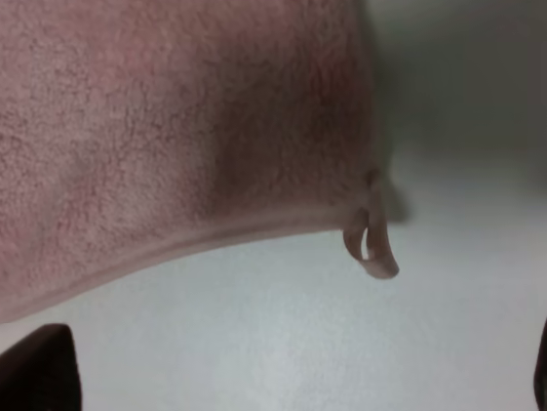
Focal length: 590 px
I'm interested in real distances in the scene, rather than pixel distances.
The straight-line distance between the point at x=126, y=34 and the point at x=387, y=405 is 140 millimeters.
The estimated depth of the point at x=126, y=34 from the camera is 175 millimeters.
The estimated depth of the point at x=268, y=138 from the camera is 174 millimeters.
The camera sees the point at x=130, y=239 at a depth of 190 millimeters.
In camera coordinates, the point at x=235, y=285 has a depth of 193 millimeters.
